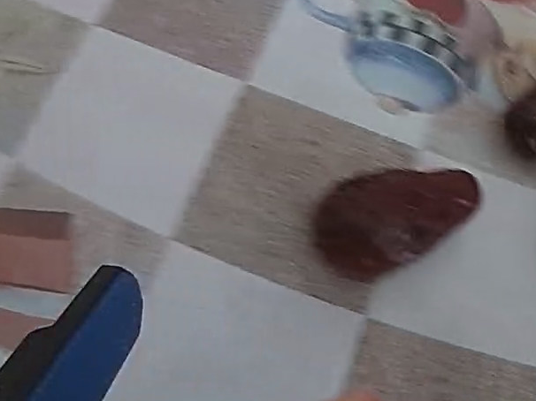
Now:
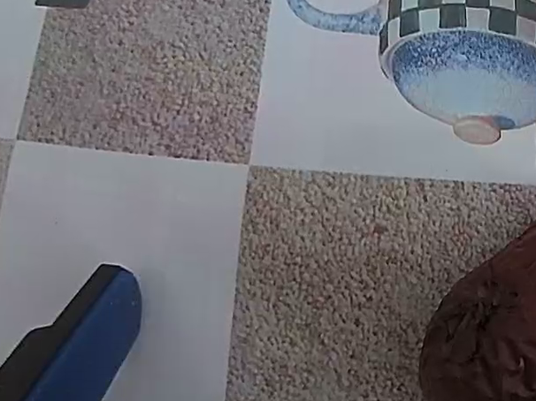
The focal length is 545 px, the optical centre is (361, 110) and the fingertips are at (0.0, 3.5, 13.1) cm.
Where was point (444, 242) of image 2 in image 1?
[349, 162]
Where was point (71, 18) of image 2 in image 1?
out of view
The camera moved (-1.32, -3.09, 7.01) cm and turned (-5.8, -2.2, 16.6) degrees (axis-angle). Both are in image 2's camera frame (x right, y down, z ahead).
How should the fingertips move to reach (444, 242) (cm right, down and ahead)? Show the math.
Same point in image 1: (349, 162)
Lens distortion: small
With the camera's turn undone = (349, 162) rotated by (5.8, 2.2, -16.6) degrees = (377, 106)
Shift in y = 106 - 242 = -136 px
Pixels from centre = 106 - 110 = -4 px
Depth = (focal length * move down - pixels from centre * move ahead) / shift = (545 * (-3.09) - (-4) * 7.01) / (-136) = (-1684.05 - (-28.04)) / (-136) = -1656.01 / (-136) = 12.2 cm
Right of the camera = (x - centre x) * depth / focal length = (444 - 361) * 12.2 / 545 = 1.9 cm
Down from the camera = (y - centre y) * depth / focal length = (242 - 110) * 12.2 / 545 = 3.0 cm
From the fingertips = (right, down, depth) - fingertips = (1.9, 3.0, 12.2) - (0.0, 3.5, 13.1) = (1.9, -0.5, -0.9) cm
If I closed now, would that point be between the fingertips? yes
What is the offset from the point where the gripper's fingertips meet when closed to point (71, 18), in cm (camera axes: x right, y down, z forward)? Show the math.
Same point in image 1: out of view, so can't triangulate
Depth by eye ≈ 13.6 cm
Right of the camera ≈ -8.2 cm
Down from the camera ≈ -2.6 cm
From the fingertips = (right, down, depth) - fingertips = (-8.2, -2.6, 13.6) - (0.0, 3.5, 13.1) = (-8.2, -6.1, 0.5) cm
If I closed now, would that point be between the fingertips? no
